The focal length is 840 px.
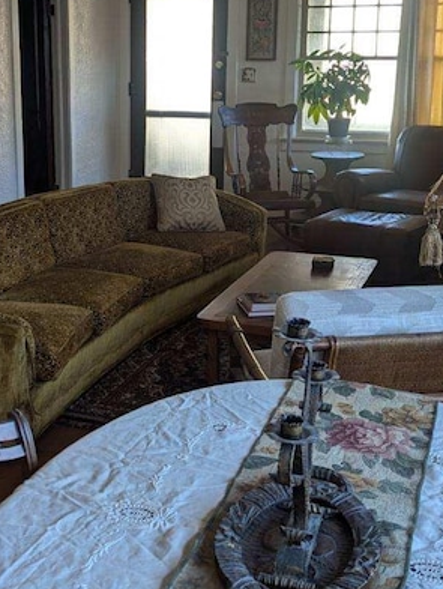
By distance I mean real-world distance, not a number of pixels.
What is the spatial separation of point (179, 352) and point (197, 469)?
2695mm

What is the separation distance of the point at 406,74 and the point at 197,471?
6.07m

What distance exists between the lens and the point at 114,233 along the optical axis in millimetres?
4954

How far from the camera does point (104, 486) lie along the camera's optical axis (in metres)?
1.54

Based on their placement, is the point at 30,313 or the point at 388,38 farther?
the point at 388,38

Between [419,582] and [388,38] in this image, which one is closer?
[419,582]

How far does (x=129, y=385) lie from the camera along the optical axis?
3.86 m

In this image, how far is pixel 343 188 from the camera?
6342mm

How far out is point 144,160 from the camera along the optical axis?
800 centimetres

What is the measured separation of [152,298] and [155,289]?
0.16ft

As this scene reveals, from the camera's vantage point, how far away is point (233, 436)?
1757 millimetres

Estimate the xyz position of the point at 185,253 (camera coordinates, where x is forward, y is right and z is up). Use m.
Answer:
(4.73, -0.21, 0.24)

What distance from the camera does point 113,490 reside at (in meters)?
1.53

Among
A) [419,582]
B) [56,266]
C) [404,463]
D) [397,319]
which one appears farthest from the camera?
[56,266]

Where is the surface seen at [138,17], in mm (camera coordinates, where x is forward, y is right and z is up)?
(7617, -766, 2586)

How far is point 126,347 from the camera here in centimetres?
413

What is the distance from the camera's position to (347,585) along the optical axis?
1.25 m

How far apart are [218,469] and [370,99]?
20.3ft

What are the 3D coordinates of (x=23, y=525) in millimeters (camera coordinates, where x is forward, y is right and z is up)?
(1410, -334, -386)

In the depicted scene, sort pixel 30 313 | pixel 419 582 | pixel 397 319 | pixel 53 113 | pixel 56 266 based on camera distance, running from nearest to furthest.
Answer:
1. pixel 419 582
2. pixel 397 319
3. pixel 30 313
4. pixel 56 266
5. pixel 53 113

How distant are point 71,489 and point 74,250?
3.13m

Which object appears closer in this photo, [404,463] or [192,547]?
[192,547]

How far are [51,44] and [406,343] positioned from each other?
18.0 ft
